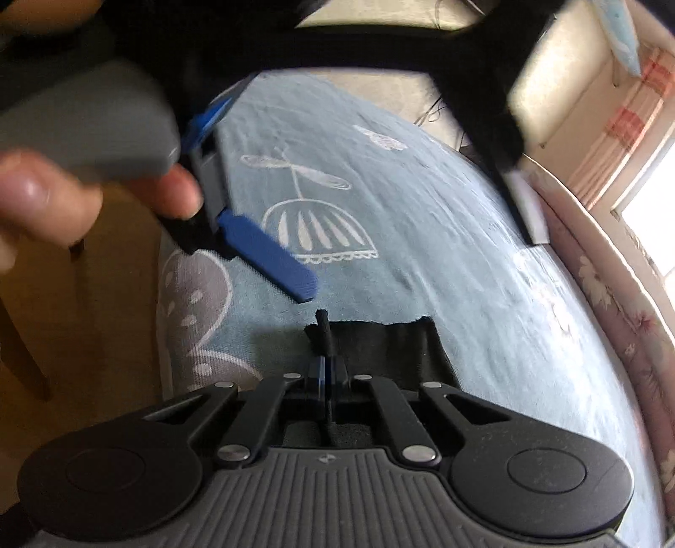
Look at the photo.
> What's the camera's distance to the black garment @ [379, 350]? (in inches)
8
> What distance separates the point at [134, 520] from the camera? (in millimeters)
33
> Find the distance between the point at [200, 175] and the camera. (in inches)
4
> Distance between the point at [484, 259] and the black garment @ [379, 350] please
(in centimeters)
31
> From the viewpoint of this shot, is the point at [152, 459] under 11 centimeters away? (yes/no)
yes
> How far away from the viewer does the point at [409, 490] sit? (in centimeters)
5
